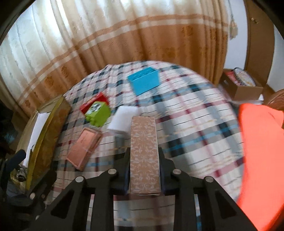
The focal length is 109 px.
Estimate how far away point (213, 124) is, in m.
0.139
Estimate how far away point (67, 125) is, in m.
0.237
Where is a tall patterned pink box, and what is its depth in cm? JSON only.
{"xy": [144, 154], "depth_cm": 9.0}
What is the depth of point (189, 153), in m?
0.127
